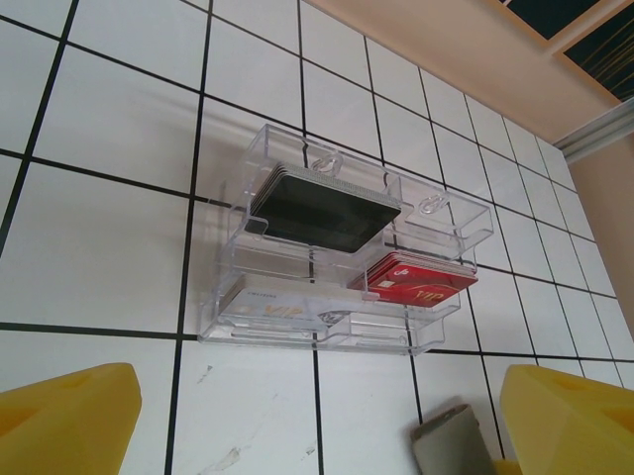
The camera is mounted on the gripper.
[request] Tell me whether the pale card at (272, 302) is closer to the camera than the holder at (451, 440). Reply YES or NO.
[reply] YES
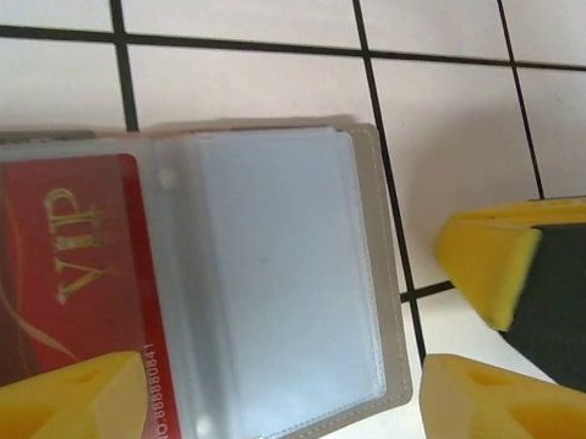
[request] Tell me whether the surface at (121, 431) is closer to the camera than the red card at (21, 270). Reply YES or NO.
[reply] YES
